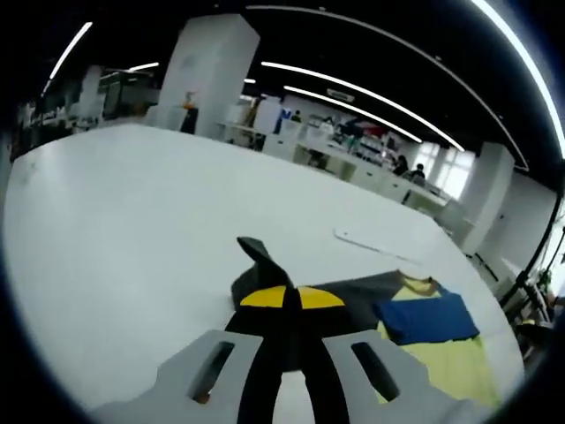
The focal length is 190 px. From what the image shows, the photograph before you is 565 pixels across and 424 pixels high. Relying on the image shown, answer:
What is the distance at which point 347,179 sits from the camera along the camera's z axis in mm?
2408

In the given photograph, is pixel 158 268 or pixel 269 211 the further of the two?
pixel 269 211

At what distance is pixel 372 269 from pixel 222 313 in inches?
11.54

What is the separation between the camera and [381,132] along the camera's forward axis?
5.093m

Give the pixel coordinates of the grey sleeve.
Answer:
(260,257)

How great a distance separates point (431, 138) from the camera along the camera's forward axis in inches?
173.39

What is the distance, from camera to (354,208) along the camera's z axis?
25.11 inches

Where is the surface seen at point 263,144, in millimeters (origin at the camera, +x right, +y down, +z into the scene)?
(-337, -814, 2267)

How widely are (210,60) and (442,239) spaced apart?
123.83 inches

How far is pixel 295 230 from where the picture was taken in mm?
404

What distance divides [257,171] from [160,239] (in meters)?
0.482

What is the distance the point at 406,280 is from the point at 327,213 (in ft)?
0.946

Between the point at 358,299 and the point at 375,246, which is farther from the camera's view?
the point at 375,246

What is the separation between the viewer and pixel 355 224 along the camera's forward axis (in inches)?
20.35

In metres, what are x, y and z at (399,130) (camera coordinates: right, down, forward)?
(3.453, -2.477, 4.825)

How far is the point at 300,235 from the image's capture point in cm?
39.1

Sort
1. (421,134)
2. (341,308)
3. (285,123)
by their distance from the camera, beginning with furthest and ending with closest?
1. (421,134)
2. (285,123)
3. (341,308)

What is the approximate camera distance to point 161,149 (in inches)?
25.93
